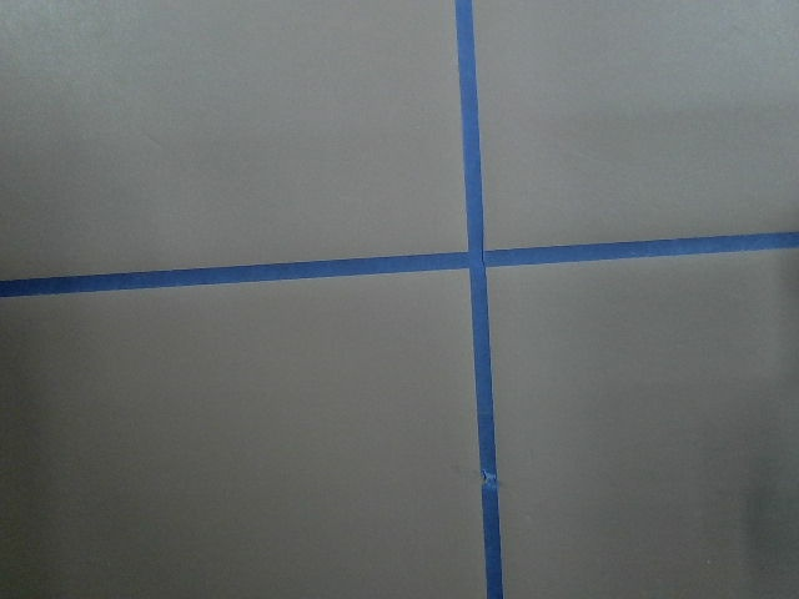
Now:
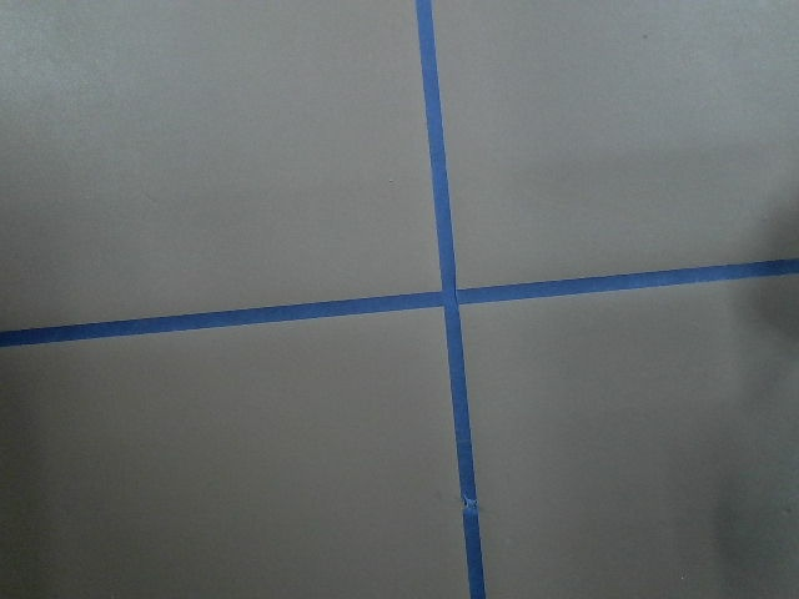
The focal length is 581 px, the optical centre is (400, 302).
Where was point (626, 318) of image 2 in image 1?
[664, 287]
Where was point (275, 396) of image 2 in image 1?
[285, 358]
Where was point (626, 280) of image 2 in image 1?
[666, 246]
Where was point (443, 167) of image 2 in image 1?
[475, 116]
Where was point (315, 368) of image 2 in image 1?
[329, 331]
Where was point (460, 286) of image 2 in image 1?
[488, 247]
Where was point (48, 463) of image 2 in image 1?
[42, 423]
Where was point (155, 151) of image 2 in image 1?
[159, 88]
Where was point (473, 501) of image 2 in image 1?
[493, 475]
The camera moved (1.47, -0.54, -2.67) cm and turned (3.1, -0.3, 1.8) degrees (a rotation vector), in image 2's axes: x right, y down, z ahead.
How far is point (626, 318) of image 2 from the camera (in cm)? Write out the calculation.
In image 1: (664, 287)
Lens distortion: small
Corrected for the turn = (664, 287) rotated by (-3.1, 0.3, -1.8) degrees = (667, 310)
Shift in x = 667 - 626 = 41 px
Pixels from centre = 667 - 400 = 267 px
Depth = (focal length · move right - pixels from centre · move ahead) / shift = (581 · 1.47 - 267 · (-2.67)) / 41 = (854.07 - (-712.89)) / 41 = 1566.96 / 41 = 38.2 cm
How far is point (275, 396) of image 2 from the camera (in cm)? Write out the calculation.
In image 1: (285, 358)
Lens distortion: small
Corrected for the turn = (285, 358) rotated by (-3.1, 0.3, -1.8) degrees = (290, 393)
Shift in x = 290 - 275 = 15 px
Pixels from centre = 290 - 400 = -110 px
Depth = (focal length · move right - pixels from centre · move ahead) / shift = (581 · 1.47 - (-110) · (-2.67)) / 15 = (854.07 - 293.7) / 15 = 560.37 / 15 = 37.4 cm
